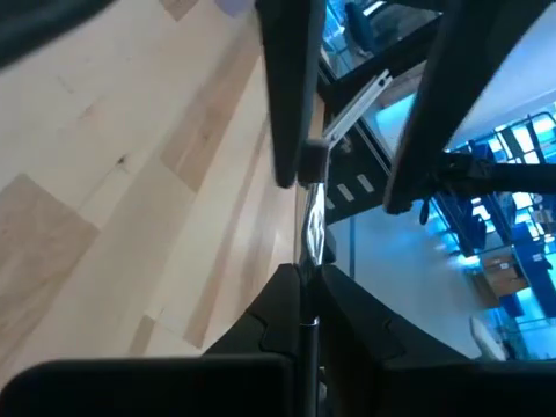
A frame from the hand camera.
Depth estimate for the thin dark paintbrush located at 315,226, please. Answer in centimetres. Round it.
11 centimeters.
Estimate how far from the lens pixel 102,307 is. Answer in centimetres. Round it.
19 centimeters.
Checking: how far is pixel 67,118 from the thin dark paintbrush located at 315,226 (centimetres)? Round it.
18 centimeters.
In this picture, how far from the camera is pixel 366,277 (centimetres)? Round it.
250 centimeters.
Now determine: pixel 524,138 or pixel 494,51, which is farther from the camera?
Pixel 524,138.
